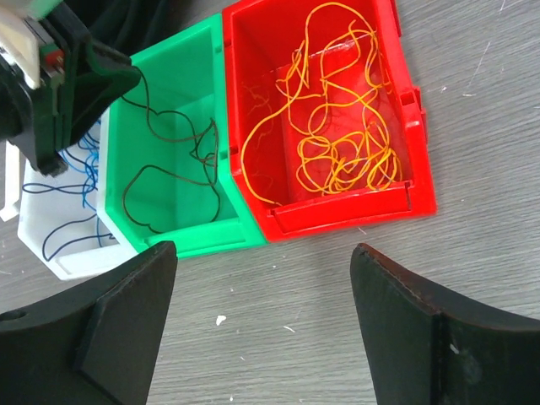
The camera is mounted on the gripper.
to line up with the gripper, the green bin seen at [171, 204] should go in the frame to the right.
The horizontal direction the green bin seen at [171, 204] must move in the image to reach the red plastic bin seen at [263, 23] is right.
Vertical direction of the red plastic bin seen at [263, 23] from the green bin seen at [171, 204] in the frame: up
